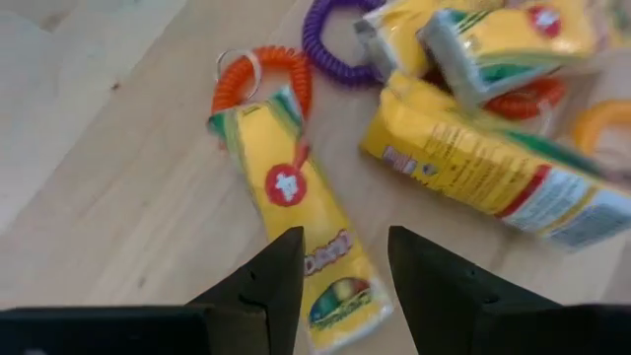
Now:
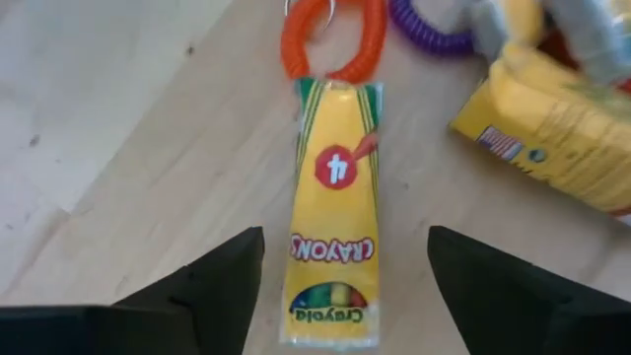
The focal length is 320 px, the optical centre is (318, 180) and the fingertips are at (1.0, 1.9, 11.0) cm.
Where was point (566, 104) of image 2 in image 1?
[444, 124]
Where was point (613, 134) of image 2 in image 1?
[483, 148]
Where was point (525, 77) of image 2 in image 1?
[409, 102]
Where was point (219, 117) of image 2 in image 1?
[145, 150]
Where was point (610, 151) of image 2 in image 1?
[482, 162]
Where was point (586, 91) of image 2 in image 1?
[459, 112]
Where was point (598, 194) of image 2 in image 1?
[482, 200]
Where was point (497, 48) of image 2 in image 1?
[388, 78]
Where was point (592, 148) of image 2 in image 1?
[468, 160]
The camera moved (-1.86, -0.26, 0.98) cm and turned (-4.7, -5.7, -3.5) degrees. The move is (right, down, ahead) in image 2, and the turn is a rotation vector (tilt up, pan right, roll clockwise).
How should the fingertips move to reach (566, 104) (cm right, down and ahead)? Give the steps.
Same point in image 1: (444, 124)
Lens distortion: small
Corrected for the turn = (444, 124) rotated by (4.7, 5.7, 3.5) degrees = (489, 103)
Shift in x = 489 - 566 = -77 px
Pixels from centre = 489 - 318 = 171 px
Depth = (focal length * move right - pixels from centre * move ahead) / shift = (320 * (-1.86) - 171 * 0.98) / (-77) = (-595.2 - 167.58) / (-77) = -762.78 / (-77) = 9.9 cm
Right of the camera = (x - centre x) * depth / focal length = (566 - 318) * 9.9 / 320 = 7.7 cm
Down from the camera = (y - centre y) * depth / focal length = (104 - 180) * 9.9 / 320 = -2.4 cm
Offset = (right, down, depth) - fingertips = (7.7, -2.4, 9.9) - (1.0, 1.9, 11.0) = (6.7, -4.3, -1.1) cm
Between the fingers? no
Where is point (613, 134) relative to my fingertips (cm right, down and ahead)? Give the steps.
Same point in image 1: (483, 148)
Lens distortion: small
Corrected for the turn = (483, 148) rotated by (4.7, 5.7, 3.5) degrees = (530, 130)
Shift in x = 530 - 613 = -83 px
Pixels from centre = 530 - 318 = 212 px
Depth = (focal length * move right - pixels from centre * move ahead) / shift = (320 * (-1.86) - 212 * 0.98) / (-83) = (-595.2 - 207.76) / (-83) = -802.96 / (-83) = 9.7 cm
Right of the camera: about 9.1 cm
Down from the camera: about -1.4 cm
Offset = (right, down, depth) - fingertips = (9.1, -1.4, 9.7) - (1.0, 1.9, 11.0) = (8.1, -3.3, -1.3) cm
Between the fingers? no
